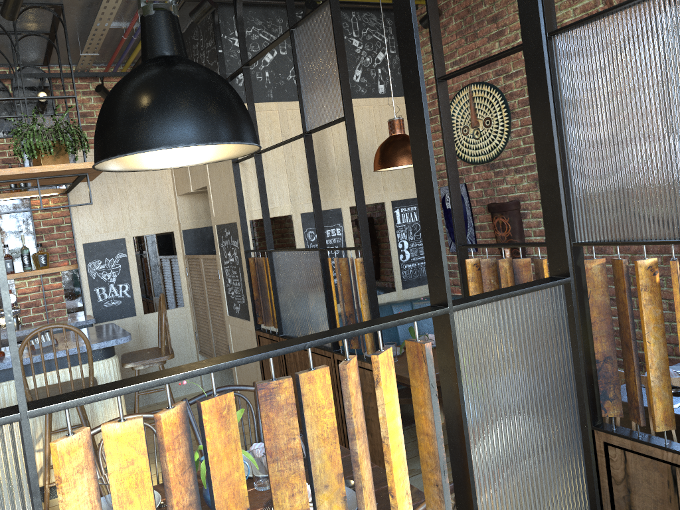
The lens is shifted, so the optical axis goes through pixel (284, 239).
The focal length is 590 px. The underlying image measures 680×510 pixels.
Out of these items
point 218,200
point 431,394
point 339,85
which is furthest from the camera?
point 218,200

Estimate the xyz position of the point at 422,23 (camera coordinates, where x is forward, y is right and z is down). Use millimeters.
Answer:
(4491, 1052, -1660)

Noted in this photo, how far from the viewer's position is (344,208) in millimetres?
4769

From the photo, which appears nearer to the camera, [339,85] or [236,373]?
[339,85]

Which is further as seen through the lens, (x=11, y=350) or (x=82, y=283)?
(x=82, y=283)

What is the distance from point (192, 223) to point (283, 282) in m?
2.21

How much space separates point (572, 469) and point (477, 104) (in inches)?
142

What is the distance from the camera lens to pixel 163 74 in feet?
5.47

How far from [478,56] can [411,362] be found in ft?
12.7

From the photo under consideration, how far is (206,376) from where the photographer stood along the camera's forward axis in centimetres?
590

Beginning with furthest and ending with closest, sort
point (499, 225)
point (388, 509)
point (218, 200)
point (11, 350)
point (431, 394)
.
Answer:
point (218, 200) > point (499, 225) > point (388, 509) > point (431, 394) > point (11, 350)

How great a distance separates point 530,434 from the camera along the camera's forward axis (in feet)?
3.89

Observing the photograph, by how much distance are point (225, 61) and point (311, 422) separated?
381 centimetres

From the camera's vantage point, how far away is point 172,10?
1.85m

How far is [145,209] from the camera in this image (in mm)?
5757

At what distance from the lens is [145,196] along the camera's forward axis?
5.76 m

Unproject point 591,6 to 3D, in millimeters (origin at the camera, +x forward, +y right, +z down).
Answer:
(3551, 1859, -1413)

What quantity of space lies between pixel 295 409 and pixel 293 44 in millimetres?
2720

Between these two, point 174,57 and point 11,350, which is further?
point 174,57

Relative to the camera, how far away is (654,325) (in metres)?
1.67

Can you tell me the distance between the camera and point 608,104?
1.70m

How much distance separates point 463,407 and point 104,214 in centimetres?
498

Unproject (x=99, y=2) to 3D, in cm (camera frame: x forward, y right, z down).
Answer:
(416, -132, -168)
